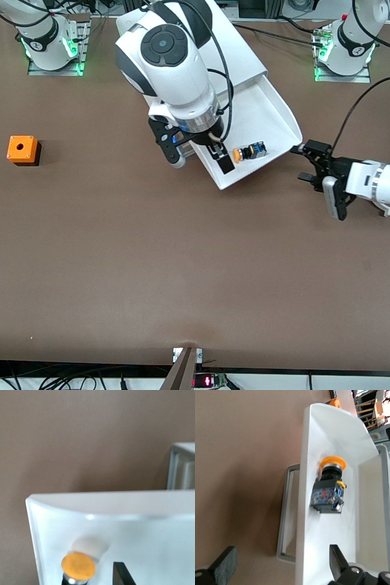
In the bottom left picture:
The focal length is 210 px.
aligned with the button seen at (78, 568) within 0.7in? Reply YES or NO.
NO

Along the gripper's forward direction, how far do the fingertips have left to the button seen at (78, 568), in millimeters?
69

